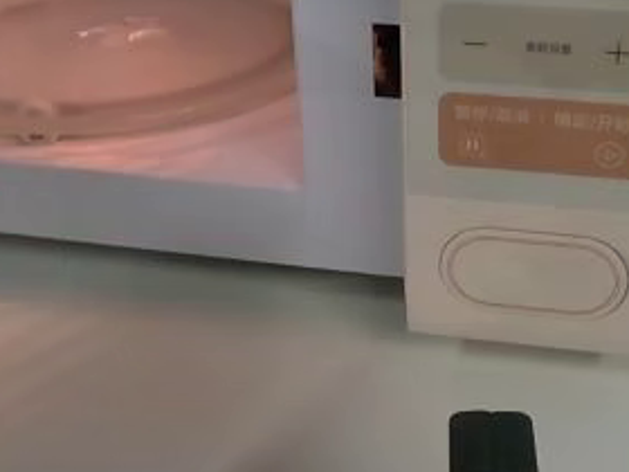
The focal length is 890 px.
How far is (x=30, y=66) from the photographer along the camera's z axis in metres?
0.414

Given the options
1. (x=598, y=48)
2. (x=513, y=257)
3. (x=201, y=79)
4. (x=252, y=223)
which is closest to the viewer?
(x=598, y=48)

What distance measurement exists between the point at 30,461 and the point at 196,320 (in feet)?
0.240

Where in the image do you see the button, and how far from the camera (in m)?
(533, 275), 0.266 m

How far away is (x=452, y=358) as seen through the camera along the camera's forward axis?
0.300 metres

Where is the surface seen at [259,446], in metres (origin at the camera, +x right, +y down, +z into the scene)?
(-0.015, 0.061, 0.275)

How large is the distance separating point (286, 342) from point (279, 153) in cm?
6.9

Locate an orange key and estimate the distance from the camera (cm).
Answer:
[547, 135], 24.0 cm

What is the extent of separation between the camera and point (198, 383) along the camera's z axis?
0.301 m

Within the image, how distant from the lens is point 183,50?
0.420m

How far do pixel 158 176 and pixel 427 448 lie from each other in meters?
0.131

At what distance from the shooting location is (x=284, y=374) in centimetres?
30.1

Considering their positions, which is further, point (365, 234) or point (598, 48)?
point (365, 234)

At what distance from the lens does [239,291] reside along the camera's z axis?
0.341 meters

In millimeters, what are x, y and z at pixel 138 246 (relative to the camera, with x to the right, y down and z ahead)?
(-64, 3, 344)

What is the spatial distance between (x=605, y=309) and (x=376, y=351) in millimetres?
80

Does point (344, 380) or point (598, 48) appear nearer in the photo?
point (598, 48)

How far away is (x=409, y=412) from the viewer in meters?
0.281

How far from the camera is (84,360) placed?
0.314 metres
